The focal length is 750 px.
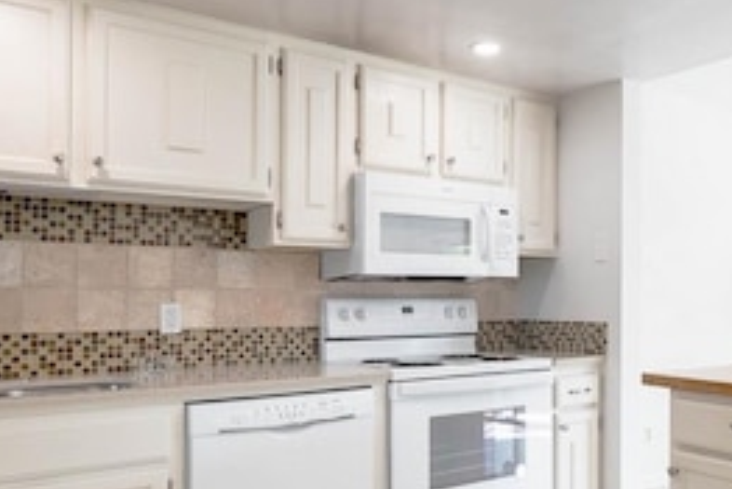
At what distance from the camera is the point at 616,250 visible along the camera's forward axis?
3.18 m

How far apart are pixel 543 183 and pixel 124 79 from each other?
1789 mm

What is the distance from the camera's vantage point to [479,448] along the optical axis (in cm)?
285

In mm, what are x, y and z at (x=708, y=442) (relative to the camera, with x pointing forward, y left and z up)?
(1952, -971, -563)

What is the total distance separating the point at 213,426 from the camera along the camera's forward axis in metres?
2.42

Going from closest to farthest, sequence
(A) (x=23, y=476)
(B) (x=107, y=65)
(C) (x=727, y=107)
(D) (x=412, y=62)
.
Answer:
(A) (x=23, y=476) < (B) (x=107, y=65) < (D) (x=412, y=62) < (C) (x=727, y=107)

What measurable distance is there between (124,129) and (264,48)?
0.57 metres

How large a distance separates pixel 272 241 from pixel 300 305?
0.44 metres

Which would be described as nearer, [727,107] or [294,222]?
[294,222]

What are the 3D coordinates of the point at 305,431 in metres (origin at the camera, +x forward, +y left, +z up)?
(2.56, 0.18, -0.63)

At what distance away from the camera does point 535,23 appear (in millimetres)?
2710

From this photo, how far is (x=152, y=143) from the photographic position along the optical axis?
8.78 ft

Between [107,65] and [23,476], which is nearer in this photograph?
[23,476]

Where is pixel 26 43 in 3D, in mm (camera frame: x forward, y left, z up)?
(2544, 952, 577)

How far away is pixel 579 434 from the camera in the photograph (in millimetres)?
3127

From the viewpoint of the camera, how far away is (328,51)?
3003 millimetres

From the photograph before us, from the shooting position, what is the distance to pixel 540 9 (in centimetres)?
259

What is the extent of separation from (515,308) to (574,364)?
2.14ft

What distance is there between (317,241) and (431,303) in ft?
2.52

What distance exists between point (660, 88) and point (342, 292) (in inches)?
89.3

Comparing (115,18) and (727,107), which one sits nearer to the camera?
(115,18)

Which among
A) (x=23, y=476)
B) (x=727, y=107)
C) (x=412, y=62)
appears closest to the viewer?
(x=23, y=476)

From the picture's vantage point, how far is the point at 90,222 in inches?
114
